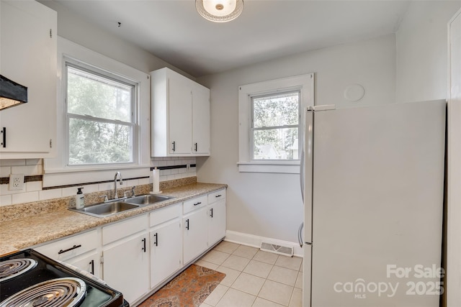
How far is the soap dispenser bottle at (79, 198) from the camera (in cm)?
179.9
